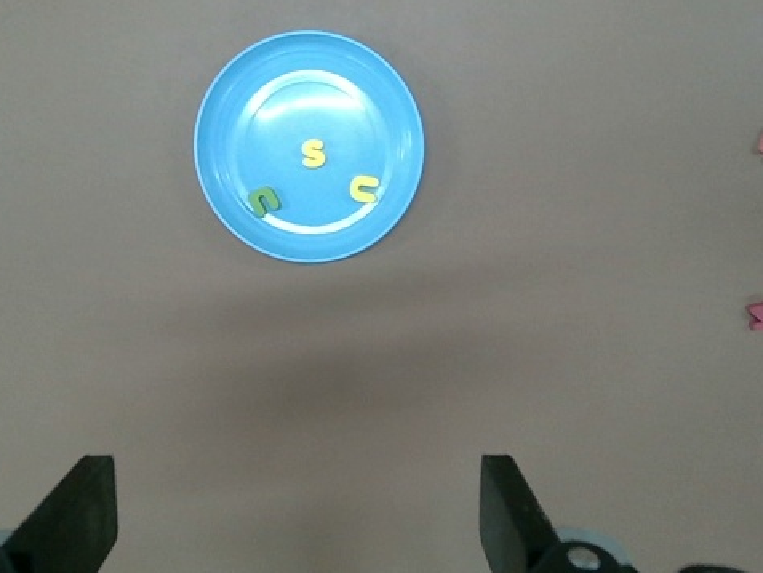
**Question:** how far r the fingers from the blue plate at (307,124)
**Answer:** 413 millimeters

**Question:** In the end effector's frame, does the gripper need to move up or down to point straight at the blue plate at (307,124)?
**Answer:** up

